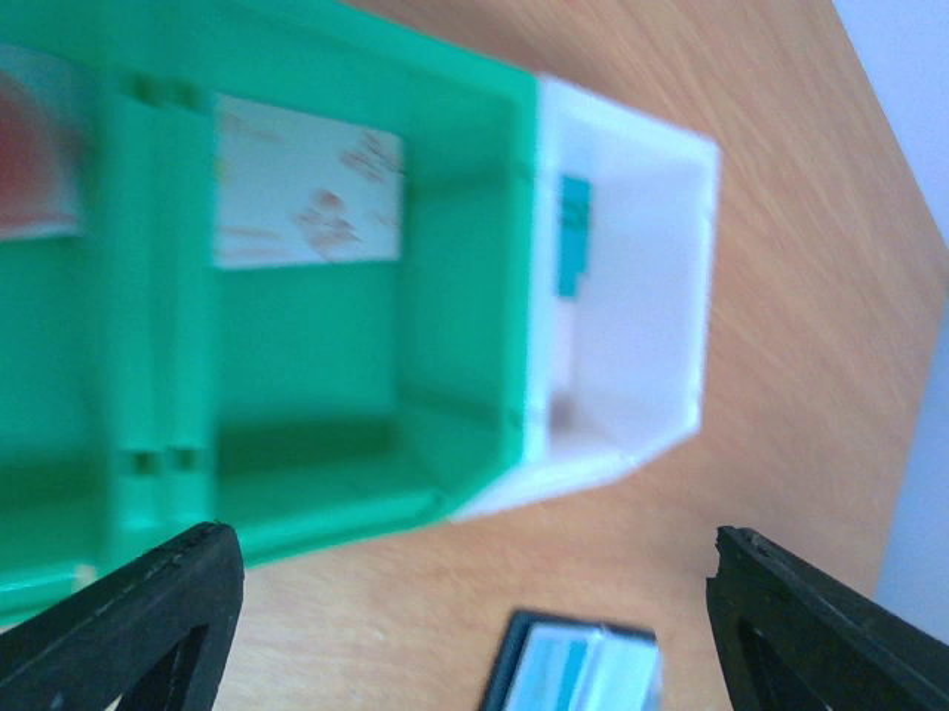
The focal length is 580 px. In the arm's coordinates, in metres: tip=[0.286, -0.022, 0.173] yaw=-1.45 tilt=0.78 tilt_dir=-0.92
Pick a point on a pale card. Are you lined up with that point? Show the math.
Pale card: pixel (309, 200)
Spot straight below the gripper: (199, 408)
Gap right in the image ≈ 0.042 m
Gap up in the image ≈ 0.081 m
Image right, in the arm's axes = (cos(yaw), sin(yaw)) = (cos(-1.45), sin(-1.45)) = (0.121, -0.993)
Image up, in the arm's axes = (-sin(yaw), cos(yaw)) = (0.993, 0.121)
Move = gap right × image right + gap up × image up = 0.042 × (0.121, -0.993) + 0.081 × (0.993, 0.121) = (0.086, -0.032) m
New position = tip + move = (0.286, -0.022) + (0.086, -0.032) = (0.372, -0.054) m
Length of the move = √(0.086² + (-0.032)²) = 0.092 m
Lined up (within 0.02 m)? 0.092 ≥ 0.02, so no
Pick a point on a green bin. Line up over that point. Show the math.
Green bin: pixel (343, 402)
Spot straight below the gripper: (199, 408)
Gap right in the image ≈ 0.059 m
Gap up in the image ≈ -0.004 m
Image right, in the arm's axes = (cos(yaw), sin(yaw)) = (cos(-1.45), sin(-1.45)) = (0.121, -0.993)
Image up, in the arm's axes = (-sin(yaw), cos(yaw)) = (0.993, 0.121)
Move = gap right × image right + gap up × image up = 0.059 × (0.121, -0.993) + (-0.004) × (0.993, 0.121) = (0.003, -0.059) m
New position = tip + move = (0.286, -0.022) + (0.003, -0.059) = (0.289, -0.081) m
Length of the move = √(0.003² + (-0.059)²) = 0.059 m
Lined up already (within 0.02 m)? 0.059 ≥ 0.02, so no
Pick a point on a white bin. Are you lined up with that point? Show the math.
White bin: pixel (653, 296)
Spot straight below the gripper: (199, 408)
Gap right in the image ≈ 0.201 m
Gap up in the image ≈ 0.043 m
Image right, in the arm's axes = (cos(yaw), sin(yaw)) = (cos(-1.45), sin(-1.45)) = (0.121, -0.993)
Image up, in the arm's axes = (-sin(yaw), cos(yaw)) = (0.993, 0.121)
Move = gap right × image right + gap up × image up = 0.201 × (0.121, -0.993) + 0.043 × (0.993, 0.121) = (0.067, -0.194) m
New position = tip + move = (0.286, -0.022) + (0.067, -0.194) = (0.353, -0.216) m
Length of the move = √(0.067² + (-0.194)²) = 0.205 m
Lined up (within 0.02 m)? 0.205 ≥ 0.02, so no
